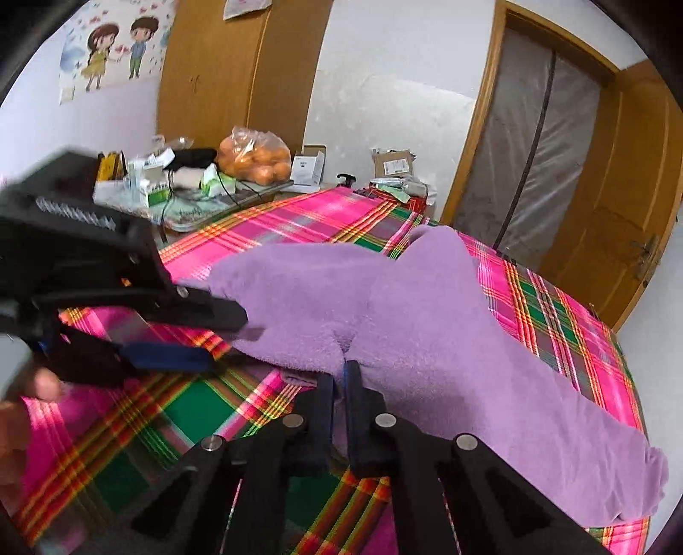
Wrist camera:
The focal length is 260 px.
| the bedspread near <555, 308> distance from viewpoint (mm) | 338 |
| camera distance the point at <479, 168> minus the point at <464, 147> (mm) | 227 |
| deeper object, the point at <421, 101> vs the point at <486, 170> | point at <486, 170> |
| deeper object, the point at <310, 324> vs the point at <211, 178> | point at <211, 178> |
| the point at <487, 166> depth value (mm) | 1299 |
